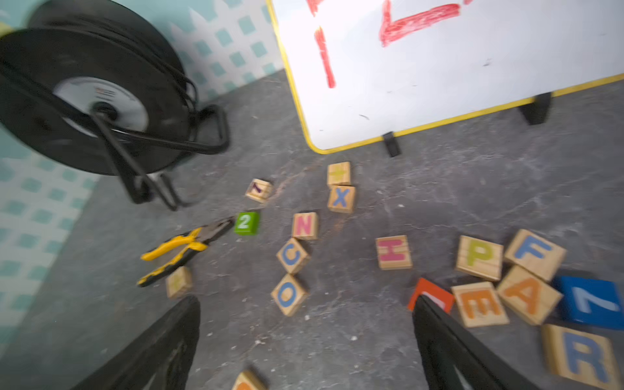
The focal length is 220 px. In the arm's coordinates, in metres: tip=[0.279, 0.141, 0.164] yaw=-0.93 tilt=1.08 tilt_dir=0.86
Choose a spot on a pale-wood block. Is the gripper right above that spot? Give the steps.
Pale-wood block: at (479, 255)
Where the gripper would land: (368, 330)
Offset right in the picture ≈ 0.111 m
Offset up in the picture ≈ 0.053 m
Picture right, in the arm's axes = (cos(yaw), sin(yaw)) = (cos(-0.93), sin(-0.93)) = (0.598, -0.802)
Picture up, in the arm's axes = (-sin(yaw), cos(yaw)) = (0.802, 0.598)
Move = offset right * picture right + offset up * picture up = 0.111 * (0.598, -0.802) + 0.053 * (0.802, 0.598) = (0.109, -0.057) m
Target = tip + move = (0.279, 0.141) + (0.109, -0.057) = (0.388, 0.084) m
Distance to move = sqrt(0.109^2 + (-0.057)^2) = 0.123 m
Lined up (within 0.02 m)? 0.123 >= 0.02, so no
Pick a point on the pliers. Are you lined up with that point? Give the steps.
Pliers: at (196, 239)
Where the gripper would land: (368, 330)
Offset right in the picture ≈ -0.248 m
Offset up in the picture ≈ 0.115 m
Picture right, in the arm's axes = (cos(yaw), sin(yaw)) = (cos(-0.93), sin(-0.93)) = (0.598, -0.802)
Picture up, in the arm's axes = (-sin(yaw), cos(yaw)) = (0.802, 0.598)
Move = offset right * picture right + offset up * picture up = -0.248 * (0.598, -0.802) + 0.115 * (0.802, 0.598) = (-0.056, 0.268) m
Target = tip + move = (0.279, 0.141) + (-0.056, 0.268) = (0.223, 0.409) m
Distance to move = sqrt((-0.056)^2 + 0.268^2) = 0.274 m
Lined up (within 0.02 m)? 0.274 >= 0.02, so no
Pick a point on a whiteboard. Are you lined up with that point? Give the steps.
Whiteboard: at (505, 50)
Where the gripper would land: (368, 330)
Offset right in the picture ≈ 0.186 m
Offset up in the picture ≈ 0.228 m
Picture right, in the arm's axes = (cos(yaw), sin(yaw)) = (cos(-0.93), sin(-0.93)) = (0.598, -0.802)
Picture up, in the arm's axes = (-sin(yaw), cos(yaw)) = (0.802, 0.598)
Move = offset right * picture right + offset up * picture up = 0.186 * (0.598, -0.802) + 0.228 * (0.802, 0.598) = (0.294, -0.013) m
Target = tip + move = (0.279, 0.141) + (0.294, -0.013) = (0.573, 0.128) m
Distance to move = sqrt(0.294^2 + (-0.013)^2) = 0.294 m
Lined up (within 0.02 m)? 0.294 >= 0.02, so no
